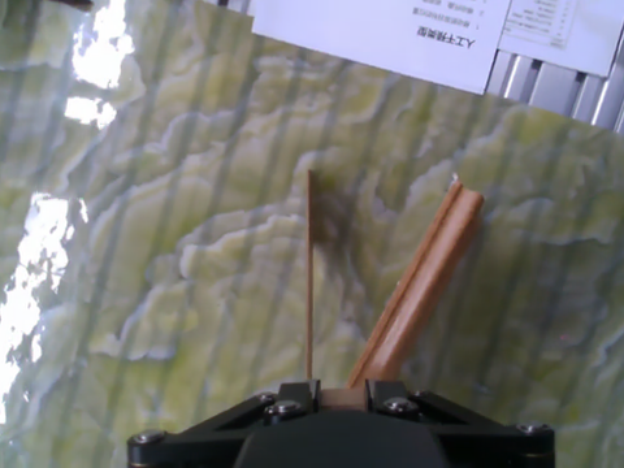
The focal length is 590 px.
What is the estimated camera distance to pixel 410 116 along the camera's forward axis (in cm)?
51.6

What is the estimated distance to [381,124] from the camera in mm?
519

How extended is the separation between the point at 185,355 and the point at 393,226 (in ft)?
0.748

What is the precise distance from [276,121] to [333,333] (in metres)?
0.200

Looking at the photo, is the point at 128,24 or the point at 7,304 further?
the point at 7,304

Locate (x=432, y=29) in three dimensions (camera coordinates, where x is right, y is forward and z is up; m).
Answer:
(0.105, 0.506, 0.179)

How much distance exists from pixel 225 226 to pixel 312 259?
8.5 cm

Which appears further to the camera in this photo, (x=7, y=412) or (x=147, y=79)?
(x=7, y=412)

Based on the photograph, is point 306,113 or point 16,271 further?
point 16,271

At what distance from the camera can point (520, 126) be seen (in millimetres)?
507

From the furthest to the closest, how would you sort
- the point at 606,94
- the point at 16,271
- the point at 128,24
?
the point at 16,271 > the point at 128,24 > the point at 606,94

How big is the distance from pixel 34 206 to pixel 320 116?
275mm

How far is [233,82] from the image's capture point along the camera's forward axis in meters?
0.529

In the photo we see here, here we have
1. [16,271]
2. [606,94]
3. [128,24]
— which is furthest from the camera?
[16,271]

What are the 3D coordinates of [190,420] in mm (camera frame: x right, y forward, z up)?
(-114, 566, -175)

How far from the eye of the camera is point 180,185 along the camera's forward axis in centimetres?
54.4

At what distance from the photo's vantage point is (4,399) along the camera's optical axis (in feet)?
1.911

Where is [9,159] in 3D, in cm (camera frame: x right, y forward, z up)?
(-27.4, 55.8, 6.8)

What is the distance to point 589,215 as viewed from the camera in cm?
50.8

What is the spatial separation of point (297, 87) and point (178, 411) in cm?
32.0

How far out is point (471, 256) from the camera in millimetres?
523

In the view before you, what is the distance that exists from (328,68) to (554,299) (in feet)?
0.953

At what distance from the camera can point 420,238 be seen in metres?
0.525
